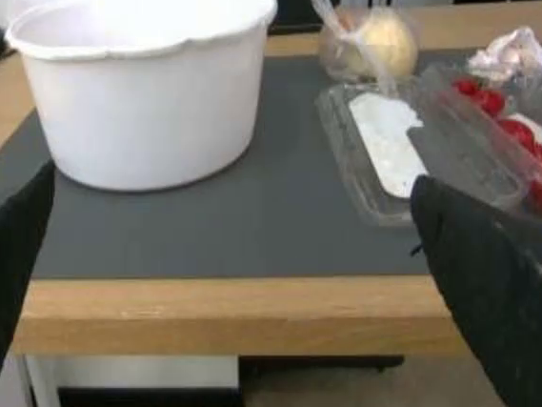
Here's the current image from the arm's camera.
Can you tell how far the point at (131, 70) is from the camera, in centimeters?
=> 30.7 cm or so.
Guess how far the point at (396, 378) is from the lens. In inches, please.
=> 54.7 in from the camera.
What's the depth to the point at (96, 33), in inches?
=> Maybe 18.4 in.
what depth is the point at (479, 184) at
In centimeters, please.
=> The depth is 35.3 cm.
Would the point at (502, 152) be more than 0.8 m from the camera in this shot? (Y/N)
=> N
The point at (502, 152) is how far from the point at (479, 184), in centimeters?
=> The distance is about 3.2 cm.
